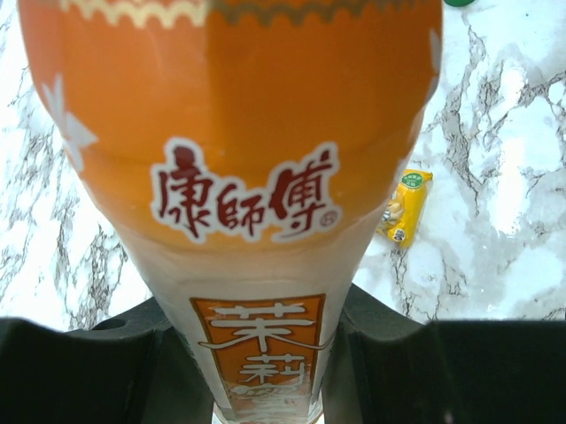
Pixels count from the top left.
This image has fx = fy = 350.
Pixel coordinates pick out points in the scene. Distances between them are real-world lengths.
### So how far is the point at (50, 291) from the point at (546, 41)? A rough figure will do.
About 520 mm

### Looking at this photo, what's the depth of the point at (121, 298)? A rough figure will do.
About 345 mm

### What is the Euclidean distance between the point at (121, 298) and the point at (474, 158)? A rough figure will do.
About 345 mm

